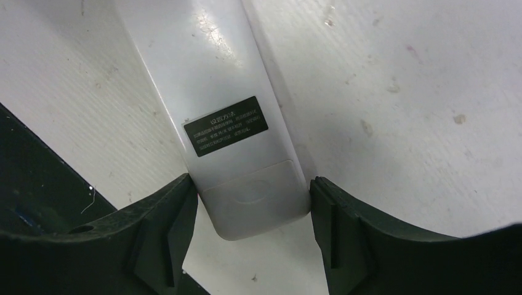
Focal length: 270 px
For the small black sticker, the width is 1.7 cm.
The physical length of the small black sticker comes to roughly 3.7 cm.
